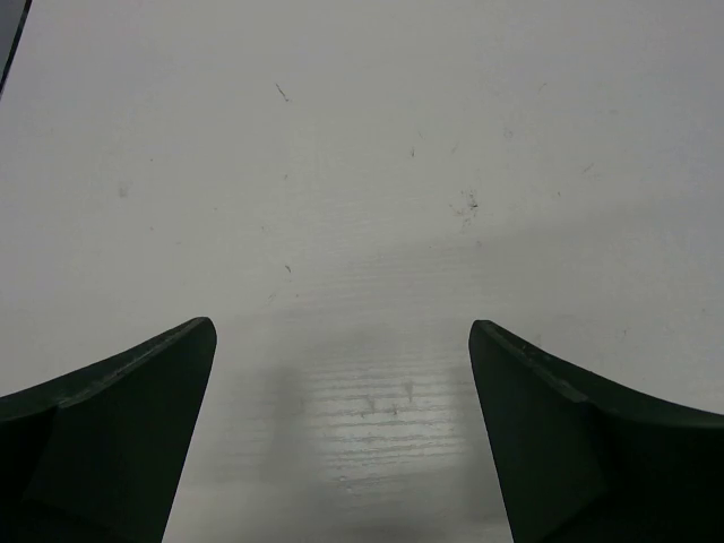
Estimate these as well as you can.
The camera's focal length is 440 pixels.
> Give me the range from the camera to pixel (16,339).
approximately 0.221 m
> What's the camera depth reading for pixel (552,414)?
approximately 0.088 m
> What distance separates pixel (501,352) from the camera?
approximately 0.118 m
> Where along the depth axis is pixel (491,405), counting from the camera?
approximately 0.127 m
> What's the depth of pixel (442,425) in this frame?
approximately 0.179 m
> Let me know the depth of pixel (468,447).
approximately 0.174 m
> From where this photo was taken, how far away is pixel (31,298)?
approximately 0.230 m
